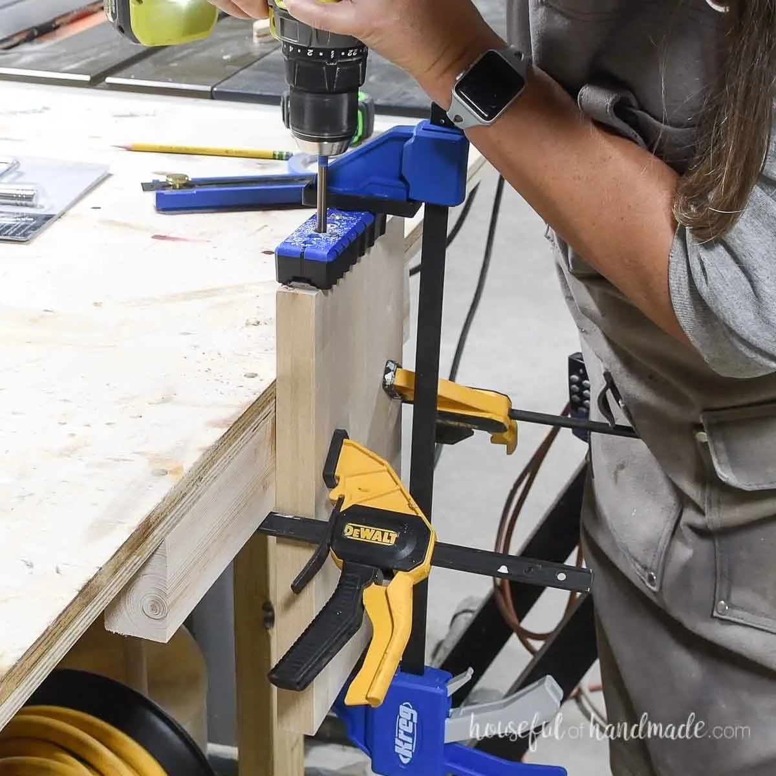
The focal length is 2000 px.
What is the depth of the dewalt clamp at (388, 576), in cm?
114.8
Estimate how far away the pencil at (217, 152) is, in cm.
155.8
